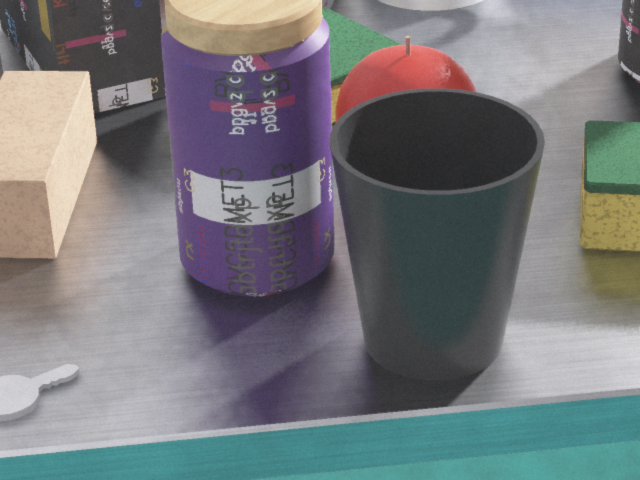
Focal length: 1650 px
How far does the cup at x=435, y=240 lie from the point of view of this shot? The depth is 26.4 inches.
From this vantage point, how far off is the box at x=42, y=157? It's 31.7 inches away.
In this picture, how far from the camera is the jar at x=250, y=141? Somewhere near 28.6 inches.
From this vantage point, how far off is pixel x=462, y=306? Its depth is about 27.4 inches.
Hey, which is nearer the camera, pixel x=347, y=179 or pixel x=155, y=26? Pixel x=347, y=179, I think.
